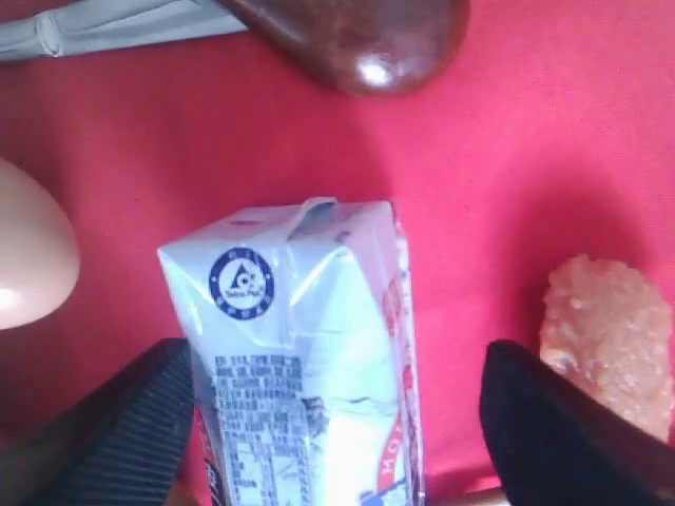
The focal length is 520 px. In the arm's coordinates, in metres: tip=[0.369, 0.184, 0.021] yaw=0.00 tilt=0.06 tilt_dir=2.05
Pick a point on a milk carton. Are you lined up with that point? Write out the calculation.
Milk carton: at (291, 294)
Spot straight below the gripper: (342, 378)
Offset right in the picture ~ -0.010 m
Offset up in the picture ~ 0.027 m
Picture right, in the arm's axes = (cos(yaw), sin(yaw)) = (cos(0.00), sin(0.00)) = (1.000, 0.000)
Picture up, in the arm's axes = (-sin(yaw), cos(yaw)) = (0.000, 1.000)
Move = offset right * picture right + offset up * picture up = -0.010 * (1.000, 0.000) + 0.027 * (0.000, 1.000) = (-0.010, 0.027) m
Goal = tip + move = (0.369, 0.184) + (-0.010, 0.027) = (0.359, 0.211) m
Distance to move = sqrt((-0.010)**2 + 0.027**2) = 0.029 m
Lined up (within 0.02 m)? 0.029 >= 0.02, so no
